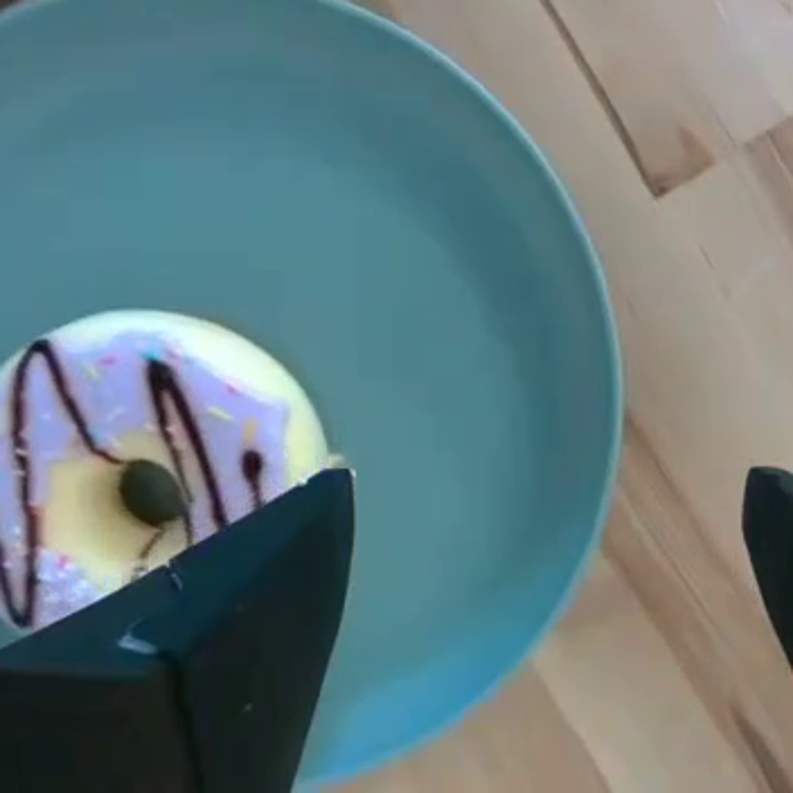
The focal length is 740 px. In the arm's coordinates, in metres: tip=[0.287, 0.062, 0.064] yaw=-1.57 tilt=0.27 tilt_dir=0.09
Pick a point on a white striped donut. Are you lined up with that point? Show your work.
White striped donut: pixel (118, 489)
Where the gripper would land: (547, 438)
Error right in the image ≈ -0.097 m
Error up in the image ≈ -0.010 m
Image right, in the arm's axes = (cos(yaw), sin(yaw)) = (cos(-1.57), sin(-1.57)) = (0.001, -1.000)
Image up, in the arm's axes = (-sin(yaw), cos(yaw)) = (1.000, 0.001)
Move = error right * image right + error up * image up = -0.097 * (0.001, -1.000) + (-0.010) * (1.000, 0.001) = (-0.010, 0.097) m
New position = tip + move = (0.287, 0.062) + (-0.010, 0.097) = (0.277, 0.159) m
Distance to move = sqrt((-0.010)^2 + 0.097^2) = 0.098 m
Lined up (within 0.02 m)? 0.098 >= 0.02, so no
